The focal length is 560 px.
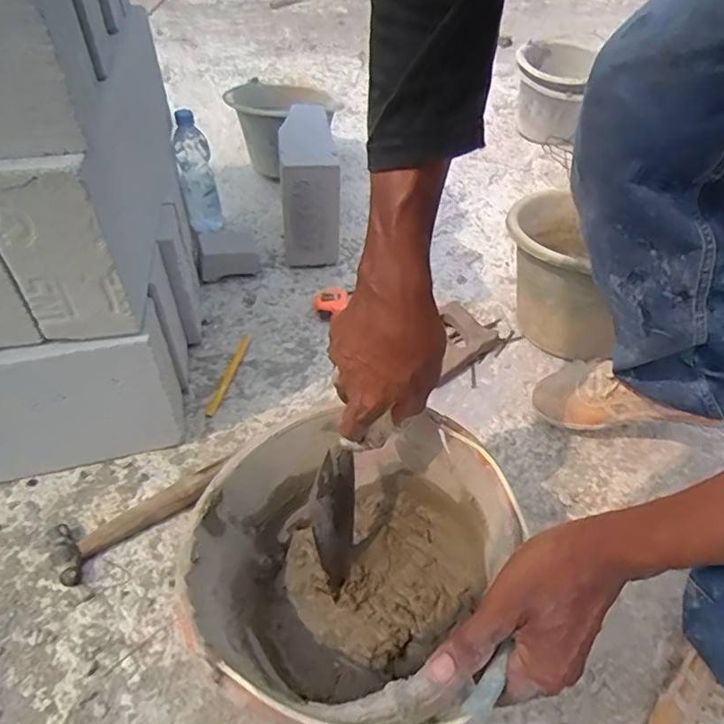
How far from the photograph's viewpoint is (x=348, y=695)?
50.0 centimetres

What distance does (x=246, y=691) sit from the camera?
39.2 cm

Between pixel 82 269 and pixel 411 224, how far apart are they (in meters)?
0.368

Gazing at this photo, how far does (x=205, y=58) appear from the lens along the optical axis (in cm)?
183.6

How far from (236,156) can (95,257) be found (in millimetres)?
892

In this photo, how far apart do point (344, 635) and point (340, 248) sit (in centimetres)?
73.4

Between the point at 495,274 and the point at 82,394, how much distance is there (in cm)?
72.0

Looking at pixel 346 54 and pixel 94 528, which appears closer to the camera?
pixel 94 528

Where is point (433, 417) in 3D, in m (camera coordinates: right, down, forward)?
(0.067, 0.051, 0.512)

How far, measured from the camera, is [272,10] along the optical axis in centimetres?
229.4

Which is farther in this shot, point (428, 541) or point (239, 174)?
point (239, 174)

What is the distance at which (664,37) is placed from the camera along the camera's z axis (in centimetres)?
36.5

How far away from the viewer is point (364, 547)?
0.573m

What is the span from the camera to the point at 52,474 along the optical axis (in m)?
0.731

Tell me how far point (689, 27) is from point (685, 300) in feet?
0.767

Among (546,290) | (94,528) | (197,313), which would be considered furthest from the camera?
(197,313)

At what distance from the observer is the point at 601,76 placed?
40.5cm

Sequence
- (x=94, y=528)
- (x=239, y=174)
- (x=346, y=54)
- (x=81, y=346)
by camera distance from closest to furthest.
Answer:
(x=81, y=346) < (x=94, y=528) < (x=239, y=174) < (x=346, y=54)

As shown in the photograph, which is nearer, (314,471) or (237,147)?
(314,471)

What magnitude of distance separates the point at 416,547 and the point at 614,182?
392 mm

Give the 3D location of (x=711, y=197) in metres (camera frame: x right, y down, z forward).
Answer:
(0.294, -0.138, 0.450)

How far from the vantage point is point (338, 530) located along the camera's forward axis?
0.542 m

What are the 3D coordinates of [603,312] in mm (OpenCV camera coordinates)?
(339, -70, 763)
